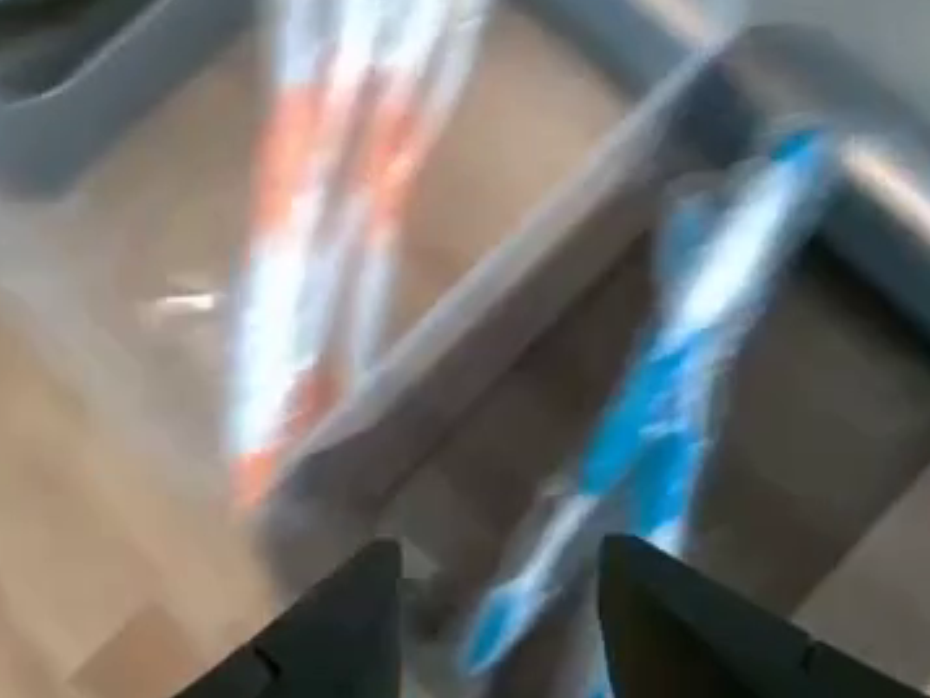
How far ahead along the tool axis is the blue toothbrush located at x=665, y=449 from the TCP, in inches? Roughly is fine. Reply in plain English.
5 inches forward.

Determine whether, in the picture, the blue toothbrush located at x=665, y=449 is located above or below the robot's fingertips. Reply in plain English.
In the picture, the blue toothbrush located at x=665, y=449 is above the robot's fingertips.

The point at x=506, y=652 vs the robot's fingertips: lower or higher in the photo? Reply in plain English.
The point at x=506, y=652 is lower in the photo.

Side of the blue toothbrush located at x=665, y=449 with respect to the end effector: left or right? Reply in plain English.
Easy: right.

